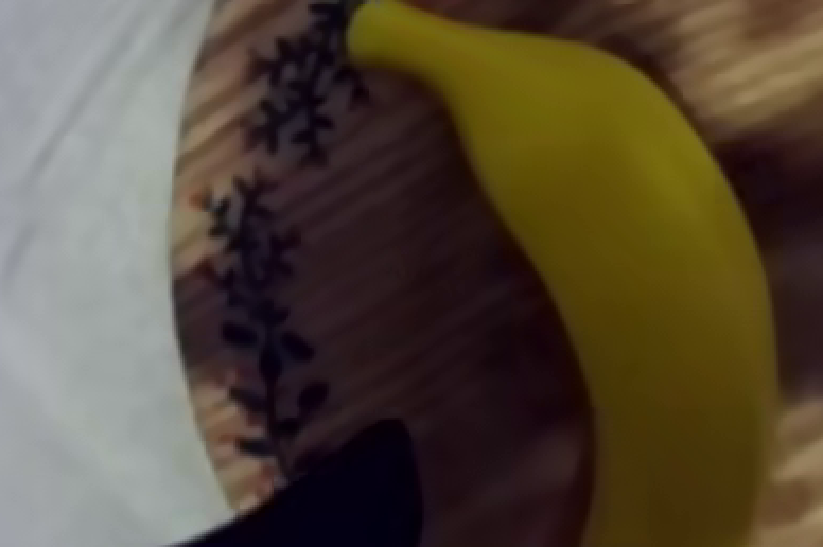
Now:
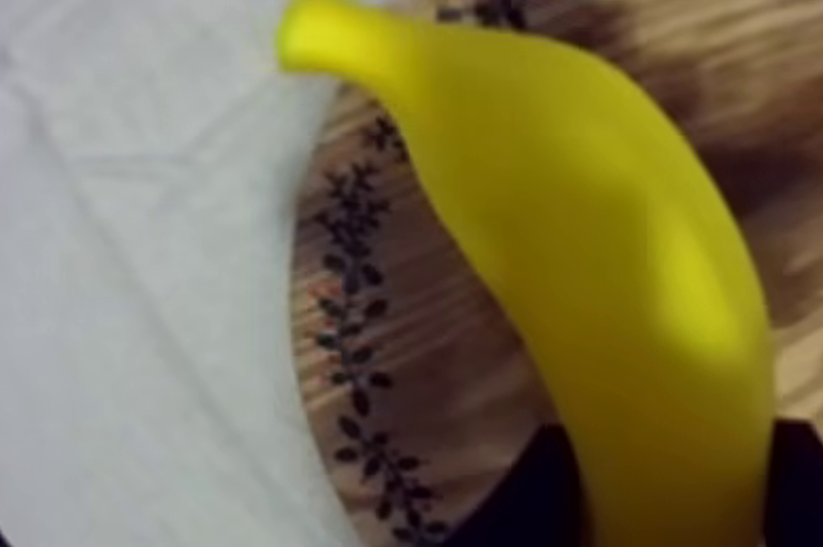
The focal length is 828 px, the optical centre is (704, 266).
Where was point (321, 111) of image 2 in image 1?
[181, 99]
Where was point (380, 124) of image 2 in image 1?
[267, 110]
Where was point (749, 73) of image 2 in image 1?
out of view
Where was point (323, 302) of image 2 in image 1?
[235, 392]
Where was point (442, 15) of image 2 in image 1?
out of view
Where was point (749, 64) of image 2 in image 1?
out of view
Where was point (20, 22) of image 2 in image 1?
out of view
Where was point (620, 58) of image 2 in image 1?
out of view
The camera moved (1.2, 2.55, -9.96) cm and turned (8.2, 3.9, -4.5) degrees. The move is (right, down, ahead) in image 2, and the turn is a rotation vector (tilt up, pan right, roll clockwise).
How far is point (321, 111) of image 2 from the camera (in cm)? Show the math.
Match in image 1: (181, 99)
Lens distortion: too large to triangulate
Depth: about 22.4 cm
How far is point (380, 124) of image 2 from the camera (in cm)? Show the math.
Match in image 1: (267, 110)
Lens distortion: too large to triangulate
Depth: about 22.2 cm
